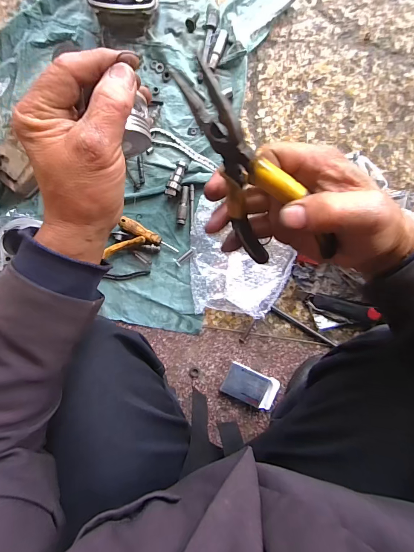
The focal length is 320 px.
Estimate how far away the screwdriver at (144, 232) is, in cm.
66.9
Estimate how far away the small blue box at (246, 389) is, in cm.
66.7
